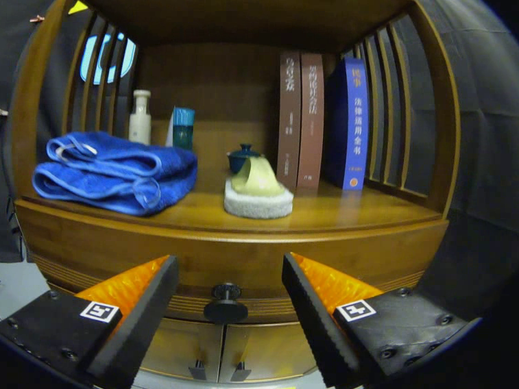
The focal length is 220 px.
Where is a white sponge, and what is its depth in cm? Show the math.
Position in the image: (245, 205)
Opposite edges: (224, 196), (292, 206)
Apparent size = √((292 − 224)² + (206 − 196)²) = 69 px
Real size ≈ 6.9 cm
Distance from the camera = focal length × real size / apparent size = 220 × 6.9 / 69 = 22.0 cm
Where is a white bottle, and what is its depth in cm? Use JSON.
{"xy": [139, 118], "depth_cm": 38.2}
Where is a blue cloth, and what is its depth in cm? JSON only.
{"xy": [112, 173], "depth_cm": 19.8}
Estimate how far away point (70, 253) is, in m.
0.170
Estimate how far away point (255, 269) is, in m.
0.167
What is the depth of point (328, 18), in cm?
29.9
